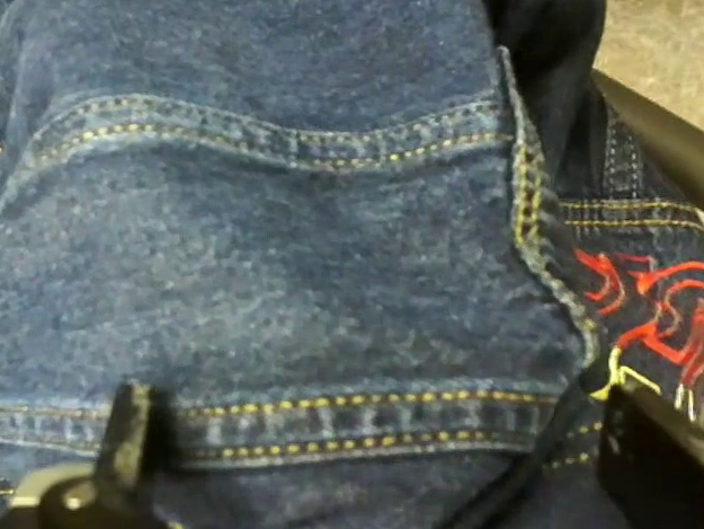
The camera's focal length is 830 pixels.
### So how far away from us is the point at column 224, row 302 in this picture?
14.9 cm

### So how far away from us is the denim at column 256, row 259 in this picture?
15.3 cm

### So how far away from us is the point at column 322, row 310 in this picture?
15.0 cm

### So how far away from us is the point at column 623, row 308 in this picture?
29.7 cm

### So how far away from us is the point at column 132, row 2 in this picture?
21.4 cm

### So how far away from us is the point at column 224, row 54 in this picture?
20.7 cm

